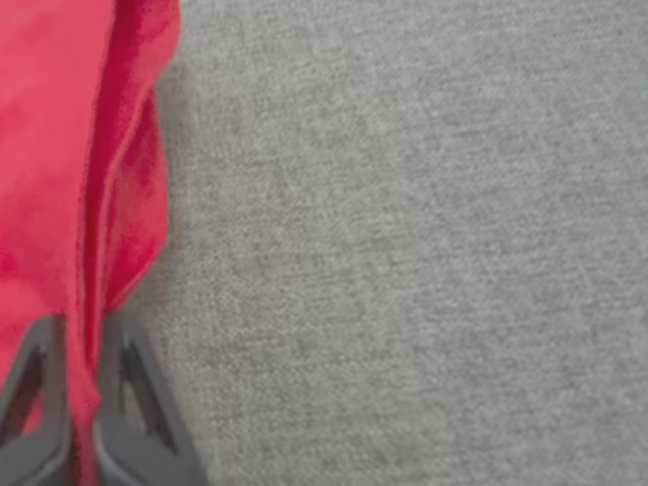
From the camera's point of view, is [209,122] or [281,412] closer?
[281,412]

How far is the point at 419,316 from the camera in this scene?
12.9 centimetres

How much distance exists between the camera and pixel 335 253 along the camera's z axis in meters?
0.136

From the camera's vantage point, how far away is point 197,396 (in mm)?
117

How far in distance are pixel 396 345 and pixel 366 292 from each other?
0.42 inches

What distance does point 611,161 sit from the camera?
0.151m

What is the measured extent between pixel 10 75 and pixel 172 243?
5.3cm

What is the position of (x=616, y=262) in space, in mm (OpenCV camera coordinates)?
(45, 4, 138)

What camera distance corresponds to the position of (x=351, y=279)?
132mm

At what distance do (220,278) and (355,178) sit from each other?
32 mm

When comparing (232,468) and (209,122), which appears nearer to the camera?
(232,468)

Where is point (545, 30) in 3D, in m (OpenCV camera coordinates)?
(0.042, -0.042, 0.173)

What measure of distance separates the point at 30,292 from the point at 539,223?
86 millimetres

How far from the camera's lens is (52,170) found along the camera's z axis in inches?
4.95

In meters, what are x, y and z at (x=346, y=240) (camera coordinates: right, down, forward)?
(0.003, 0.000, 0.137)

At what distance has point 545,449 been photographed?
117mm

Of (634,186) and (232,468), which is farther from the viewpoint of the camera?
(634,186)

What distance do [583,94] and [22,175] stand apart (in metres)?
0.104

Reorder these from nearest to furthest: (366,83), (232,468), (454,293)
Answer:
1. (232,468)
2. (454,293)
3. (366,83)

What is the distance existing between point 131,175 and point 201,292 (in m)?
0.025

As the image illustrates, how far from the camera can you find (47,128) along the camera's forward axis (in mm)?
135

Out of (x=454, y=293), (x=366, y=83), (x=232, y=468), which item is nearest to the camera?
(x=232, y=468)

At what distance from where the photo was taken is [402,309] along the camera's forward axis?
0.130 meters
